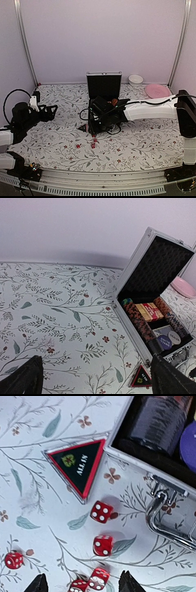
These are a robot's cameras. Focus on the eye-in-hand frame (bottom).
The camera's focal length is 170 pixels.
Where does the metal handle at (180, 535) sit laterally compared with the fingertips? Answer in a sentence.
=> In the left-right direction, the metal handle at (180, 535) is displaced from the claw by 83 mm right.
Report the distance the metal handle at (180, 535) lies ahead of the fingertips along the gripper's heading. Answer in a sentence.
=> Projected onto the approach axis, the distance from the fingertips to the metal handle at (180, 535) comes to 35 mm.
